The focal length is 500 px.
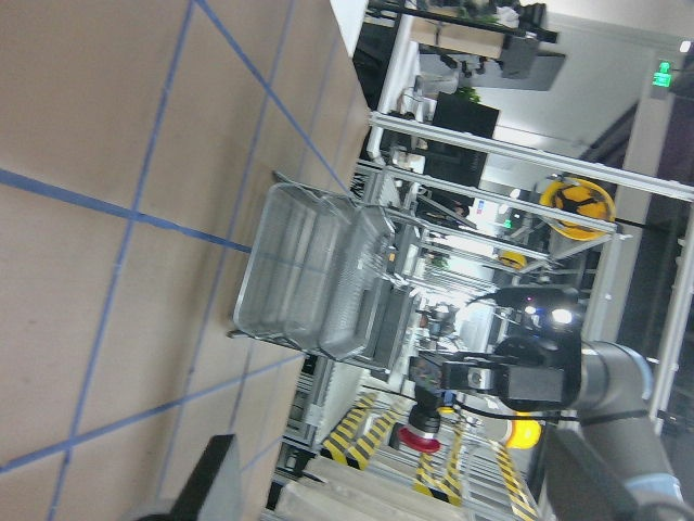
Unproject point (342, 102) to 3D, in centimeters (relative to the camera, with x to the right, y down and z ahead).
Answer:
(-1.8, -35.9, 113.0)

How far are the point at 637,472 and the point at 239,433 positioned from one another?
76.4cm

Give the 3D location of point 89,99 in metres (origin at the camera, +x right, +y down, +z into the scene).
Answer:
(-0.217, -0.136, 0.419)

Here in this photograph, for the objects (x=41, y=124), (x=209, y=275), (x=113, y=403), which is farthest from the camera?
(x=209, y=275)

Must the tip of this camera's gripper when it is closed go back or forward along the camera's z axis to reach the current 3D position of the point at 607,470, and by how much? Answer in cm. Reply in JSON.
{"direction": "back", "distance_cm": 3.9}

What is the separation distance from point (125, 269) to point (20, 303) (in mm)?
131

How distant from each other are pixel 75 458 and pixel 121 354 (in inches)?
4.53

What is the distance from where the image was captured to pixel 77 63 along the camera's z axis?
1.300 ft

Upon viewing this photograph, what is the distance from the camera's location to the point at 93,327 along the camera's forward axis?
505 millimetres

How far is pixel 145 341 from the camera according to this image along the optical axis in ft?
2.00

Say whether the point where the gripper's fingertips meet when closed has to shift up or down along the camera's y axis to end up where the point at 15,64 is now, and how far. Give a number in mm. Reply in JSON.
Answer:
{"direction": "up", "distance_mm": 194}

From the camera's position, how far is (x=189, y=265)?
0.66m

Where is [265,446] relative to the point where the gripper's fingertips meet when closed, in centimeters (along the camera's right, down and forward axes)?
(-22.9, 41.2, 112.2)

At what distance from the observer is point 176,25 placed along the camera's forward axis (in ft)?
1.65

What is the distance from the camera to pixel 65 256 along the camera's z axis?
440 millimetres

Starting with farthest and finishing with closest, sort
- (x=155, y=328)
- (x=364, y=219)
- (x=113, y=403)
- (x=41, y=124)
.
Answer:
(x=364, y=219), (x=155, y=328), (x=113, y=403), (x=41, y=124)

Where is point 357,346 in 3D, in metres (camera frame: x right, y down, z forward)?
(0.014, 0.162, 0.966)

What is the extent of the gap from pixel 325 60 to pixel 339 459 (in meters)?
1.64

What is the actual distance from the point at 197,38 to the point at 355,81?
2.279ft

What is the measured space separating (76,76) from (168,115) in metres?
0.14

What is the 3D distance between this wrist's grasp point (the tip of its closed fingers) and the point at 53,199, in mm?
372

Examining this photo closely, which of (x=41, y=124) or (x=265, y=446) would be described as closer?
(x=41, y=124)

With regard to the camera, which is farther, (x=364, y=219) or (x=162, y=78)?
(x=364, y=219)

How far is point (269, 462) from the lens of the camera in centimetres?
136.2

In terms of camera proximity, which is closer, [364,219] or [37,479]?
[37,479]

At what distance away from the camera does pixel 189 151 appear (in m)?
0.59

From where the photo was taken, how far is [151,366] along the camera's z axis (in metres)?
0.64
